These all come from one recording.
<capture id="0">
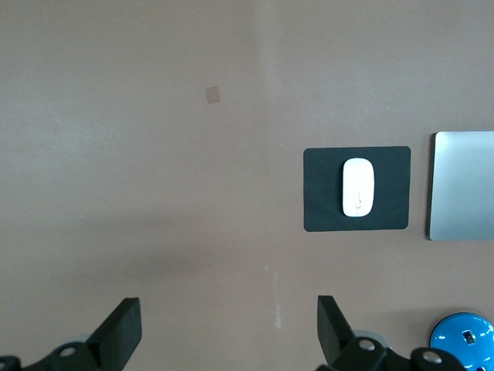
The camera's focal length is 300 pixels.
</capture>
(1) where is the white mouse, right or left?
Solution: right
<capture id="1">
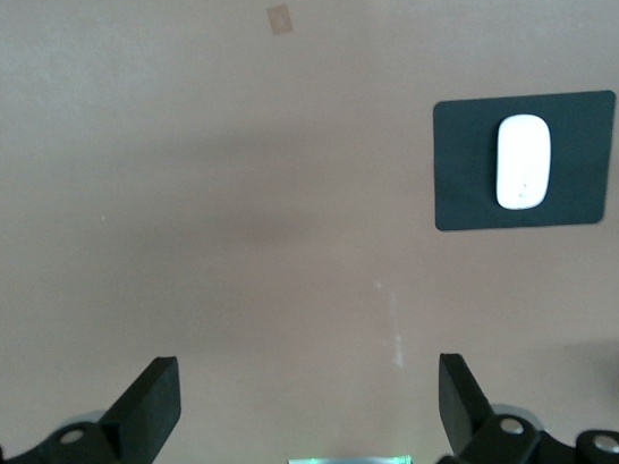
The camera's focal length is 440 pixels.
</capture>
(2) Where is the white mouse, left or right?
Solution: right
